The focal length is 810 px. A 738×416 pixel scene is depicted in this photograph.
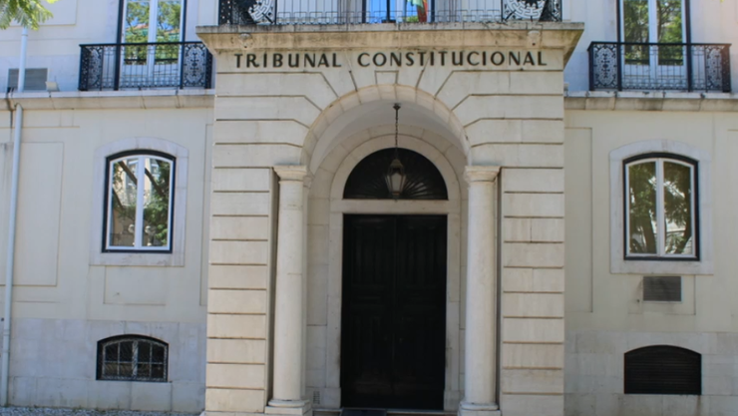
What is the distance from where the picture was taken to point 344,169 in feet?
41.8

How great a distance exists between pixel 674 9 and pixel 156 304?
9.47 m

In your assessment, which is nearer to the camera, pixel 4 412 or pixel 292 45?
pixel 292 45

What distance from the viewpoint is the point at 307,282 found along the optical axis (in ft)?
41.4

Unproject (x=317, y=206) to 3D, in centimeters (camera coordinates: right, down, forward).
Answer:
(-81, -3, 1268)

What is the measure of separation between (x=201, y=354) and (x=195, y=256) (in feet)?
4.94

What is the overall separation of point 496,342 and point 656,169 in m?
4.26

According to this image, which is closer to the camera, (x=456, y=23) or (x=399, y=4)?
(x=456, y=23)

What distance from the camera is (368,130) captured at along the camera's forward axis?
12688 mm

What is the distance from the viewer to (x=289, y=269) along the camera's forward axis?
1022 centimetres

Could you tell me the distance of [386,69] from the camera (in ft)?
34.0

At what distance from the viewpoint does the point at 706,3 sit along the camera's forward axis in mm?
12848

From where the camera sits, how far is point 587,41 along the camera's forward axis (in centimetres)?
1271

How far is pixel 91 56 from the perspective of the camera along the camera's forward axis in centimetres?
1316

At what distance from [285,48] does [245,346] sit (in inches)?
151

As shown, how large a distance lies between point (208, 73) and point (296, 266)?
4.24 metres

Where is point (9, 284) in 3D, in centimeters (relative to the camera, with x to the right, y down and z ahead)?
(-573, 122, 1270)

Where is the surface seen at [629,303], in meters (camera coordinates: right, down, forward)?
(3.85, 1.41, 12.15)

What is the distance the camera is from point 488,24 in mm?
10098

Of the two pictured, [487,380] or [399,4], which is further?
[399,4]

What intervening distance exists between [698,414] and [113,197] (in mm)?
9503
